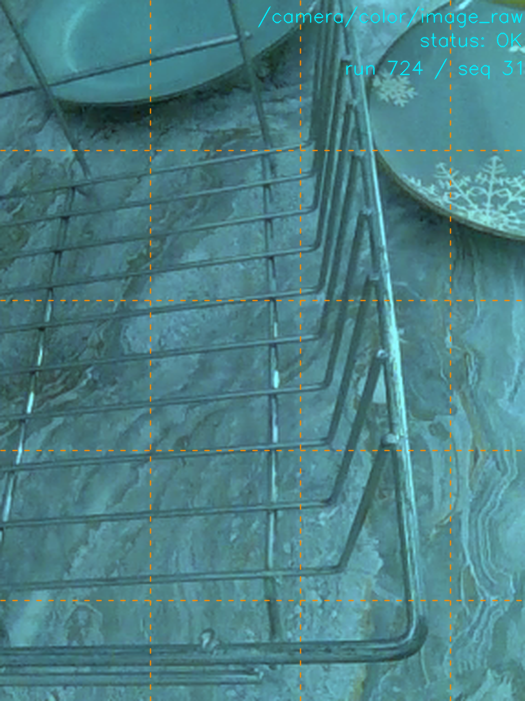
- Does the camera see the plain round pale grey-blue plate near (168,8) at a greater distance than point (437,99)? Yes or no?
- Yes.
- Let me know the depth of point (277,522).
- ~28.8 cm.
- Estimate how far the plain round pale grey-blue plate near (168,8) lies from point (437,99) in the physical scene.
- ~23.8 cm.
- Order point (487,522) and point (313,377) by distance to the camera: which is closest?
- Point (487,522).
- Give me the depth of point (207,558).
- ~28.5 cm.
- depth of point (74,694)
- ~26.4 cm.
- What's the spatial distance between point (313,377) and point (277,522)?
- ~7.0 cm.
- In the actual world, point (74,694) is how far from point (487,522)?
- ~16.9 cm.
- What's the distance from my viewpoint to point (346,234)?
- ~34.5 cm.
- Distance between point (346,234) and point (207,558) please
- ~16.3 cm.
